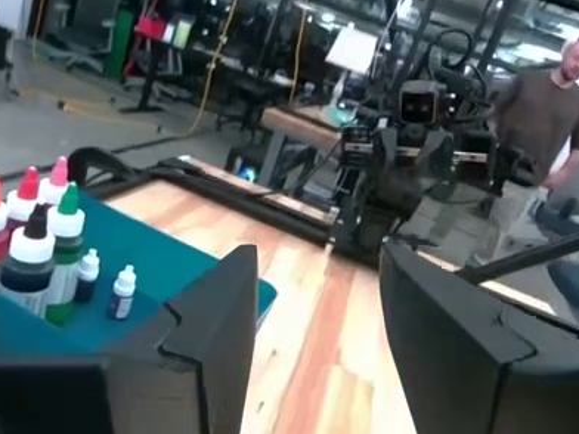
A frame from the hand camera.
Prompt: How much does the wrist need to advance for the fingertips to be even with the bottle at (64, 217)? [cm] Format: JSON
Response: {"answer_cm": 24.0}

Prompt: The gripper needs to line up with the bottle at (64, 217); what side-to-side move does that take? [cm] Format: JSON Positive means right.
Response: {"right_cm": -17.7}

